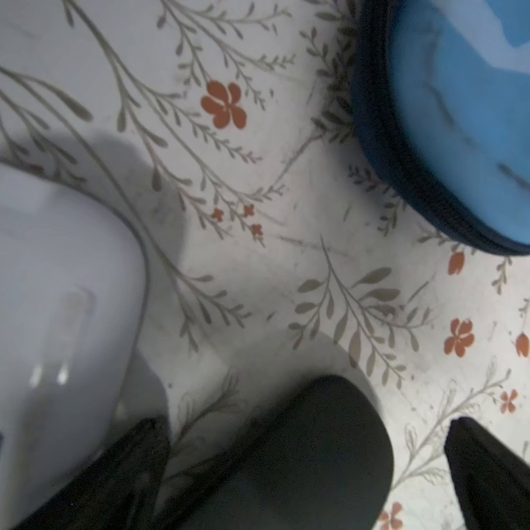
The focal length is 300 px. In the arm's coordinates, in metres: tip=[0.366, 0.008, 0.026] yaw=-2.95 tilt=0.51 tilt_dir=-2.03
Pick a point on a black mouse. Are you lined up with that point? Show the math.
Black mouse: pixel (293, 458)
Going straight down, the gripper lands at: (289, 406)
Error right in the image ~ -0.004 m
Error up in the image ~ -0.004 m
Image right, in the arm's axes = (cos(yaw), sin(yaw)) = (cos(-2.95), sin(-2.95)) = (-0.982, -0.190)
Image up, in the arm's axes = (-sin(yaw), cos(yaw)) = (0.190, -0.982)
Move = error right * image right + error up * image up = -0.004 * (-0.982, -0.190) + (-0.004) * (0.190, -0.982) = (0.003, 0.005) m
Target = tip + move = (0.366, 0.008) + (0.003, 0.005) = (0.369, 0.013) m
Distance to move = sqrt(0.003**2 + 0.005**2) = 0.006 m
Lined up (within 0.02 m)? 0.006 < 0.02, so yes
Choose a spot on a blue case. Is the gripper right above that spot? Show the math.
Blue case: pixel (522, 114)
Going straight down, the gripper lands at: (289, 406)
Error right in the image ~ 0.063 m
Error up in the image ~ 0.092 m
Image right, in the arm's axes = (cos(yaw), sin(yaw)) = (cos(-2.95), sin(-2.95)) = (-0.982, -0.190)
Image up, in the arm's axes = (-sin(yaw), cos(yaw)) = (0.190, -0.982)
Move = error right * image right + error up * image up = 0.063 * (-0.982, -0.190) + 0.092 * (0.190, -0.982) = (-0.044, -0.102) m
Target = tip + move = (0.366, 0.008) + (-0.044, -0.102) = (0.322, -0.094) m
Distance to move = sqrt((-0.044)**2 + (-0.102)**2) = 0.111 m
Lined up (within 0.02 m)? 0.111 >= 0.02, so no
